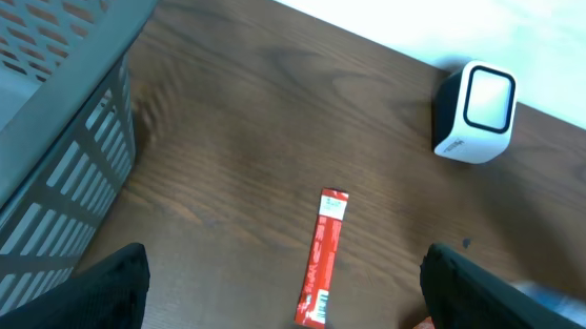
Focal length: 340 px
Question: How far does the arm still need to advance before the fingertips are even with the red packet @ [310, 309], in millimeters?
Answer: 187

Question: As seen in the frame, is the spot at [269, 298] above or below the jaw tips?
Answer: below

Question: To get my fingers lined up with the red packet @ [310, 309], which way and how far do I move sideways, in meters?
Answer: right 0.030

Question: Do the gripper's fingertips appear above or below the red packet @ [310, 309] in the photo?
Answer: above

